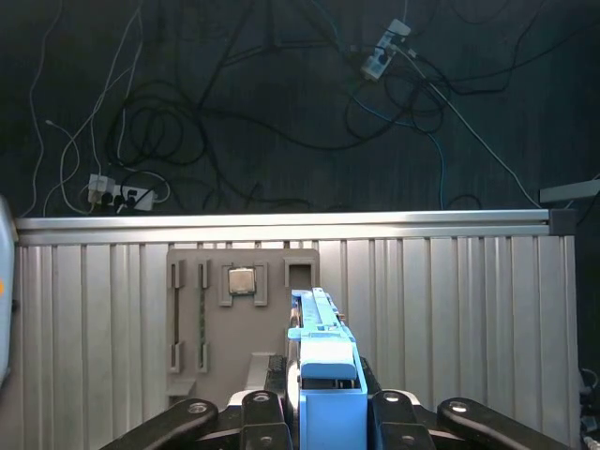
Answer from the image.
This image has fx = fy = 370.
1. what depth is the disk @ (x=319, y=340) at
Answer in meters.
0.130 meters.
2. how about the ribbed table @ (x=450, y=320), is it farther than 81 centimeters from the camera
No.
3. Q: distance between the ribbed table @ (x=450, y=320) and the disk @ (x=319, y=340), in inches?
17.7 inches.
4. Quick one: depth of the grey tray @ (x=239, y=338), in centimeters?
50.2 centimeters.
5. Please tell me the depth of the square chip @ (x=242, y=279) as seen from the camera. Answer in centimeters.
49.3 centimeters.
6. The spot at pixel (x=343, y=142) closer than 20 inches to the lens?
No.
